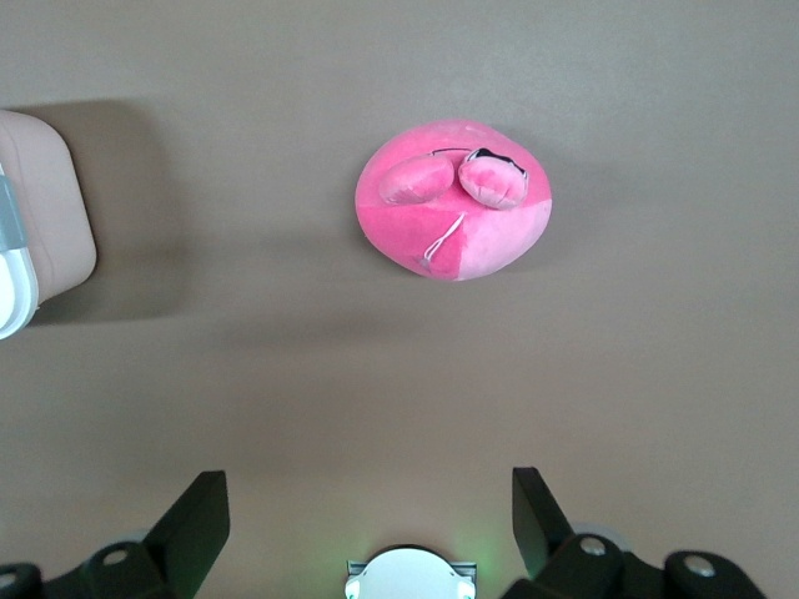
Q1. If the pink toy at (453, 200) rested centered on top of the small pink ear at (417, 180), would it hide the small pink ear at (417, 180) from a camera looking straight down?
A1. yes

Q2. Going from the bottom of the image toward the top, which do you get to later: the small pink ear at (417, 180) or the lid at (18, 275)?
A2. the small pink ear

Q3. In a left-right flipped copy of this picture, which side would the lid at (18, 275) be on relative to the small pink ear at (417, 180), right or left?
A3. right

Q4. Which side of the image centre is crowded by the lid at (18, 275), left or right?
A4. left

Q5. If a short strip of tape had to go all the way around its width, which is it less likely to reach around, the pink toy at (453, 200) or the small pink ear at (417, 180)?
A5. the pink toy

